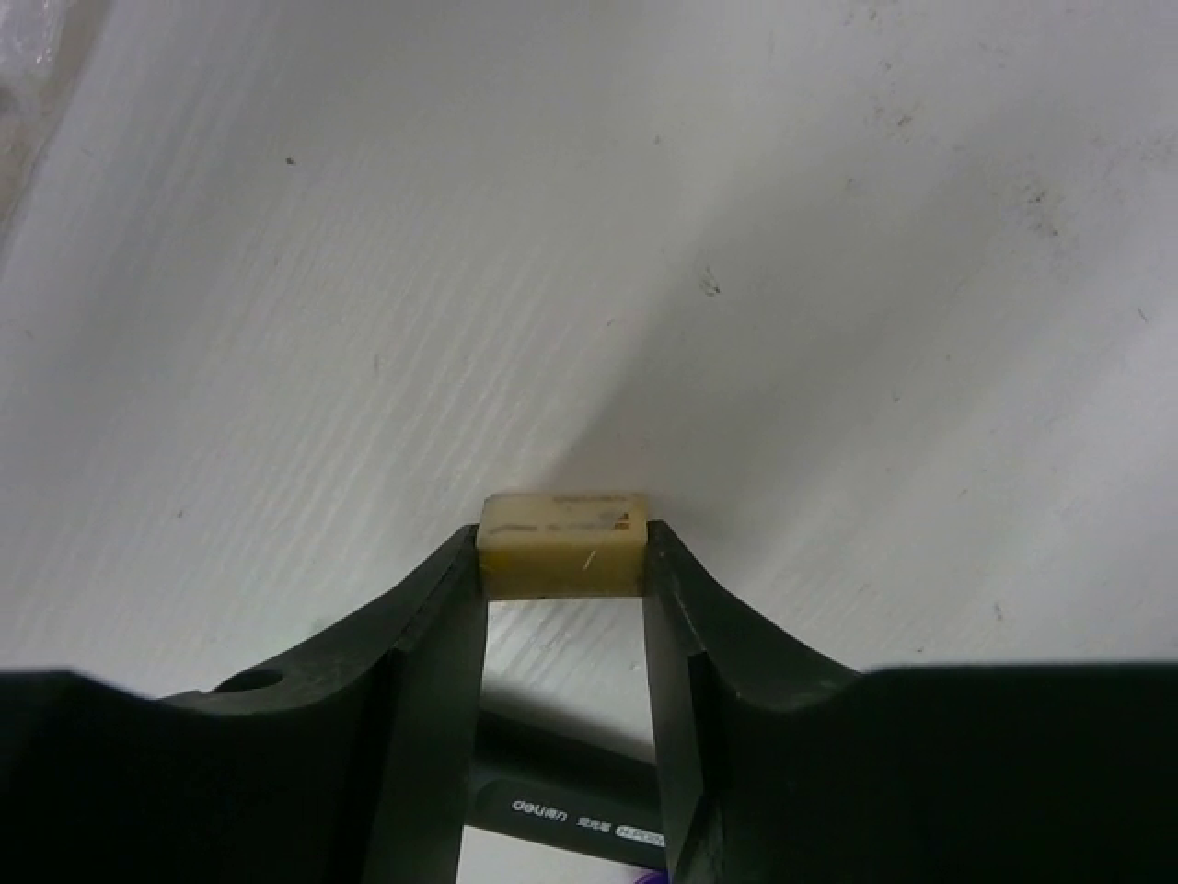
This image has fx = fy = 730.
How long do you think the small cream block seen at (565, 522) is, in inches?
1.2 inches
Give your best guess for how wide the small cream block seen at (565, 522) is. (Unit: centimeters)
2.0 centimeters
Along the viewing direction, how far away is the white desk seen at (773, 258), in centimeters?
13.6 centimeters
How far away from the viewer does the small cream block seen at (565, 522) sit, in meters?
0.138 meters
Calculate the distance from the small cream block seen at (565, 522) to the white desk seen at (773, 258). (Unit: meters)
0.063 meters
